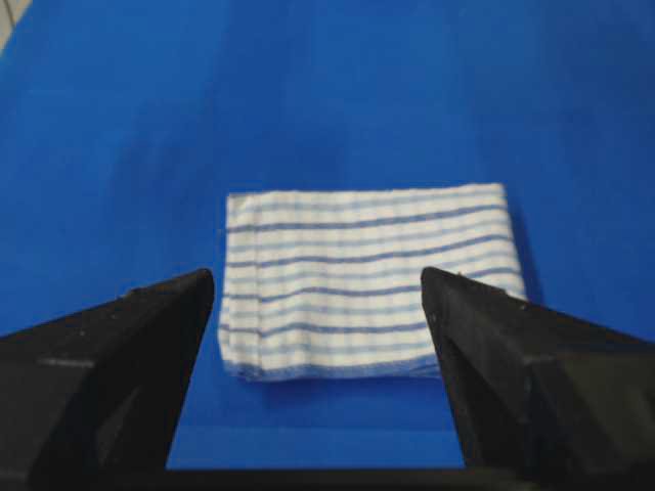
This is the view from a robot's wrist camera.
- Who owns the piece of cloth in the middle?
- The photo can't tell.
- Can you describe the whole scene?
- A white cloth with blue stripes lies flat on a blue surface. Two dark gripper fingers reach in from the lower left and lower right. A small pale patch shows in the top left corner.
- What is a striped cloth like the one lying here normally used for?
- It is normally used for drying or wiping things.
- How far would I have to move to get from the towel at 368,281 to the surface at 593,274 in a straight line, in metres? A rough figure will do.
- approx. 0.14 meters
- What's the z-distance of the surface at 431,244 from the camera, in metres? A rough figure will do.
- approx. 0.42 meters
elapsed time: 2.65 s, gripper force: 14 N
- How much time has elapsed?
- The elapsed time is 2.65 s.
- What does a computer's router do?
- Directs data between networks.
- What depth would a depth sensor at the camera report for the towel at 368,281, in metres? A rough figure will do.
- approx. 0.40 meters
